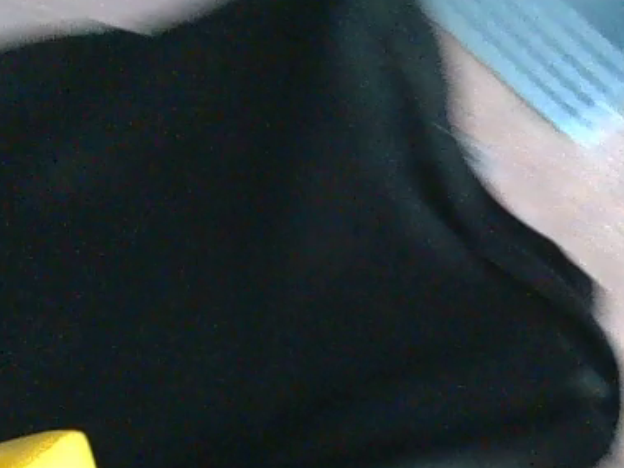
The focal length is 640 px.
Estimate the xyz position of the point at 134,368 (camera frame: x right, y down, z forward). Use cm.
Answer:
(-7.6, 5.8, 28.3)

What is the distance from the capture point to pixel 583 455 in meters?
0.364

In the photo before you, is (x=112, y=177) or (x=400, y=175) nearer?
(x=112, y=177)

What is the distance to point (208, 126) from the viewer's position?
0.334 m

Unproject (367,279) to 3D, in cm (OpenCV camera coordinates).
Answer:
(3.0, 2.4, 34.2)

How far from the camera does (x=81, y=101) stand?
1.050 feet

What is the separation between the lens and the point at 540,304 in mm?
384

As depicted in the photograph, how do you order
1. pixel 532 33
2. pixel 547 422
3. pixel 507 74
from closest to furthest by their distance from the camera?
pixel 547 422, pixel 532 33, pixel 507 74

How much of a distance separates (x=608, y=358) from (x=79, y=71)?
13.72 inches

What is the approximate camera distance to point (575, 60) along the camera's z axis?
40.3 cm

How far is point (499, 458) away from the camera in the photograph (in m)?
0.336

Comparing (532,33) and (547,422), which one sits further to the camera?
(532,33)

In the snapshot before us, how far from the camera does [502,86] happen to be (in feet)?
1.482

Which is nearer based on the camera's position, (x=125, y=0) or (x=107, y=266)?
(x=107, y=266)

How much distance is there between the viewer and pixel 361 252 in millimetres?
345

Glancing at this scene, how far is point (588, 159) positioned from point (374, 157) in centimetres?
19.6

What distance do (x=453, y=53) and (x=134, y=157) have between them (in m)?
0.243

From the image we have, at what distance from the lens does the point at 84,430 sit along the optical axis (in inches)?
10.59

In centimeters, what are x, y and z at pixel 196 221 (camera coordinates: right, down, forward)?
(-5.5, -0.6, 31.4)

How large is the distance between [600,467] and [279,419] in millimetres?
208

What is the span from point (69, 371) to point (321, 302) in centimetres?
12.0

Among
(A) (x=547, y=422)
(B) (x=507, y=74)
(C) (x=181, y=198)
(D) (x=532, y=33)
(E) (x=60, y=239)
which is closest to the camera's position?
(E) (x=60, y=239)

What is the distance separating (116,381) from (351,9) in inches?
9.21
